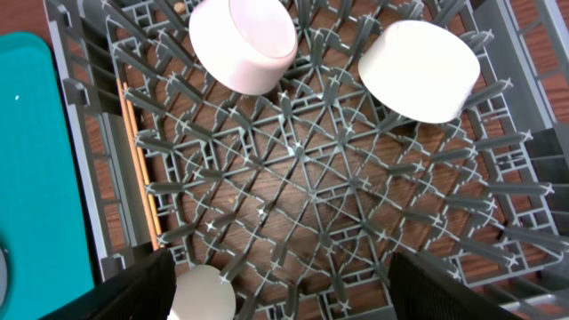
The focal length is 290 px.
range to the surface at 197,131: 0.316 m.
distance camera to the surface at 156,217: 0.358 m.
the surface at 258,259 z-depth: 0.362 m.
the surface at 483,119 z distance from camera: 0.350 m.
